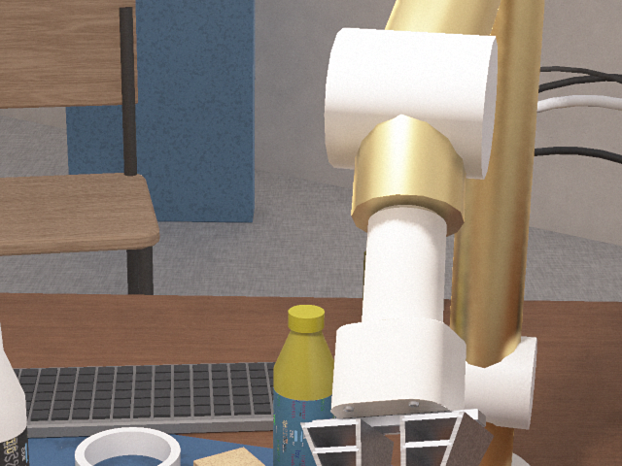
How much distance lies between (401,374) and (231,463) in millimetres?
528

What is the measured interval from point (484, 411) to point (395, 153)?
44.8cm

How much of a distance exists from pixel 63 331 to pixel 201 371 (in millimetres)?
212

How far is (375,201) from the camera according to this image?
0.69 metres

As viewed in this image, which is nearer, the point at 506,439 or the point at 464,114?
the point at 464,114

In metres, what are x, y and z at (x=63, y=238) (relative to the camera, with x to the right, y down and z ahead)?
(-0.459, 0.010, 2.519)

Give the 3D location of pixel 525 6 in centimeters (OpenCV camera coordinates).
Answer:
(15.6, -16.5, 98.5)

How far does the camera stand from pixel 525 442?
1.27 meters

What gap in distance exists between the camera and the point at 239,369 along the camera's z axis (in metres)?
1.37

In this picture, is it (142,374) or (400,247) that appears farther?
(142,374)

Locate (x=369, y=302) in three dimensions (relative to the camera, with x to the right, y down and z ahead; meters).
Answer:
(0.029, 0.035, 0.677)

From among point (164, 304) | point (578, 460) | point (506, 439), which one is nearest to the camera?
point (506, 439)

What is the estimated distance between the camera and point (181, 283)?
3.57 m

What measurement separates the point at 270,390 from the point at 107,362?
0.648ft

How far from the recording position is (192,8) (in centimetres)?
383.4

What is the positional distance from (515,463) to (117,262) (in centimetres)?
265.1

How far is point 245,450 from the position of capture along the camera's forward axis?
1.16 metres

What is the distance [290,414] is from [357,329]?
0.47m

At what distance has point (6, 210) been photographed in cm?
266.8

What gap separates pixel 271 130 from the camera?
450.6cm

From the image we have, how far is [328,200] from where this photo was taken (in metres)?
4.27

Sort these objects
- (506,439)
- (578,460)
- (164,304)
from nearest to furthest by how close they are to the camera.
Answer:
(506,439), (578,460), (164,304)
